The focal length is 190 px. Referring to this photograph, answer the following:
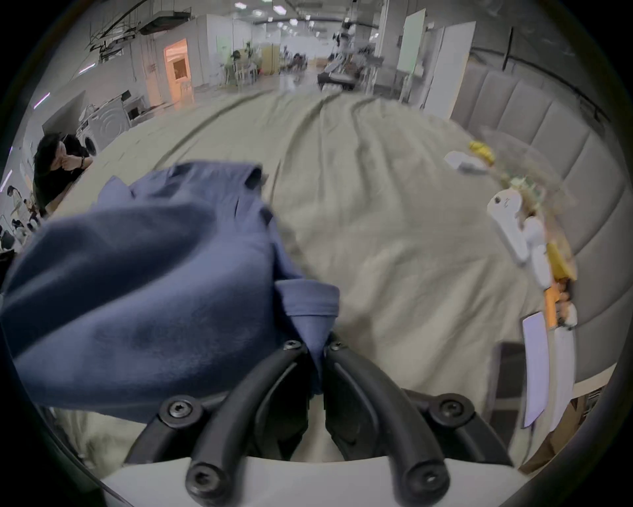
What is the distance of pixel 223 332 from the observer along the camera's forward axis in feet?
0.347

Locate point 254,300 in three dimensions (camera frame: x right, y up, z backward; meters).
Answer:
(-0.042, -0.032, -0.119)

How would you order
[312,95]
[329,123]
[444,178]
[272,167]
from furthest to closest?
[312,95] > [329,123] > [444,178] > [272,167]

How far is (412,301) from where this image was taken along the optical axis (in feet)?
0.492

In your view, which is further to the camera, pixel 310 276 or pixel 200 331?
pixel 310 276

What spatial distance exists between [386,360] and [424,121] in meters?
0.727

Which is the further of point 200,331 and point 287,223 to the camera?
point 287,223

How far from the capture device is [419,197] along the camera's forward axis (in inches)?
8.88

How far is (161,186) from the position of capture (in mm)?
191

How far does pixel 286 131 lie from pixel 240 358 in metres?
0.359

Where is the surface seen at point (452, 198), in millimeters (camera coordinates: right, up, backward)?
(213, 86, -236)

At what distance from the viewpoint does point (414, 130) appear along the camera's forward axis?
0.387 metres

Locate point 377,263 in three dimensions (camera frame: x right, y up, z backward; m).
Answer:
(0.056, -0.009, -0.168)

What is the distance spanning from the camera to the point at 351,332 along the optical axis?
0.442 feet

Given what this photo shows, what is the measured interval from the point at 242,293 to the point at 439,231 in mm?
222

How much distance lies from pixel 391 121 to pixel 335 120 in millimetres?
175

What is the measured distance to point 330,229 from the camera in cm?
18.4

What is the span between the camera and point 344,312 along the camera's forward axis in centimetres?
14.3

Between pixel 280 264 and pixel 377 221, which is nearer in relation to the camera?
pixel 280 264

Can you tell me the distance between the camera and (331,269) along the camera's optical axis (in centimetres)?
16.1

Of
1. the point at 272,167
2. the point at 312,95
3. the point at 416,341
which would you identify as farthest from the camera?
the point at 312,95

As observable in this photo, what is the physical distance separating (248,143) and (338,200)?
20.6 cm

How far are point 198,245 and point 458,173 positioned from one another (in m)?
0.454
